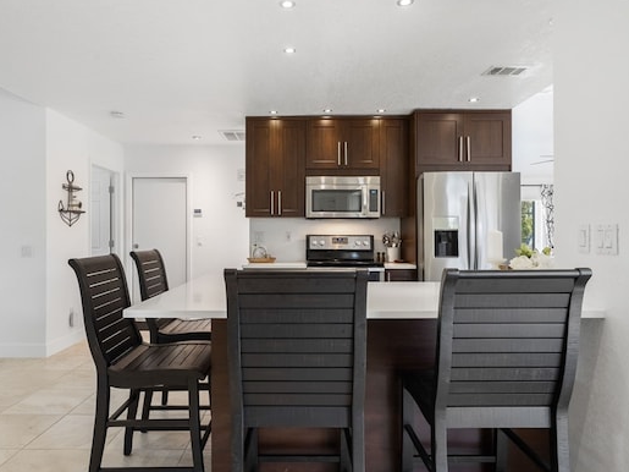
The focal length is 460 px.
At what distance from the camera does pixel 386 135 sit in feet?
15.6

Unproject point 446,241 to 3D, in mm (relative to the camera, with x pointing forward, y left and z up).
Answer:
(4389, -1215, -53)

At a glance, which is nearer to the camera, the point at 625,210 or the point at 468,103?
the point at 625,210

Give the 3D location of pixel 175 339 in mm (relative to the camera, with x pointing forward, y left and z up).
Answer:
(2526, 774, -573)

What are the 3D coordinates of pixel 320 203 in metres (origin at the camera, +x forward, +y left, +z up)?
(4.74, -0.06, 0.33)

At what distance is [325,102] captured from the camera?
4205 mm

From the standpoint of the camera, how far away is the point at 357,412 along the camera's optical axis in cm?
150

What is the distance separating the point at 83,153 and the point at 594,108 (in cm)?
474

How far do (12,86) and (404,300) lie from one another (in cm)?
354

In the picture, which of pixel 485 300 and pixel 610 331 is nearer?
pixel 485 300

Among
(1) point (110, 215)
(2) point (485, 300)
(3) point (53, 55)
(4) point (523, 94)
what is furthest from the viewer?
(1) point (110, 215)

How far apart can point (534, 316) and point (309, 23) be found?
77.5 inches

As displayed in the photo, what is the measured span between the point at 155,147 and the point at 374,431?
511 cm

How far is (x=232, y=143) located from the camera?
5.96 metres

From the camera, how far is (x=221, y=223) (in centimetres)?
601

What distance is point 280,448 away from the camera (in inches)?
74.4

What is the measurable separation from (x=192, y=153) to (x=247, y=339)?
195 inches

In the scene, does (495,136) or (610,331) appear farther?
(495,136)

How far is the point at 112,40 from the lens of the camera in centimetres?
278

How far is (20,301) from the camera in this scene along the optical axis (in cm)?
415

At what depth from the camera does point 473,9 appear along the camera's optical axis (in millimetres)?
2531

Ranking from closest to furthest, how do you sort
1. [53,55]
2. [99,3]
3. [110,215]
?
1. [99,3]
2. [53,55]
3. [110,215]

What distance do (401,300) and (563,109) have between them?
103cm
